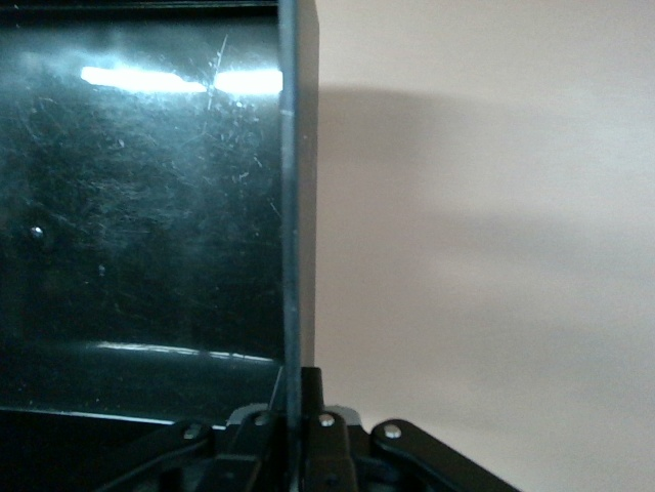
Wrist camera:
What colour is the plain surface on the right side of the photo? The plain surface is pale beige.
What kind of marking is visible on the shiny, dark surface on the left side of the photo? Fine scratches
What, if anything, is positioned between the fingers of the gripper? The side wall of a black container is between the gripper's fingers.
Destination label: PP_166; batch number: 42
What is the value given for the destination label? The destination label is PP_166.
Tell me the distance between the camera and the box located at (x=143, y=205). Around 221 millimetres
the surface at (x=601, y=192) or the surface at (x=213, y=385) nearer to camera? The surface at (x=213, y=385)
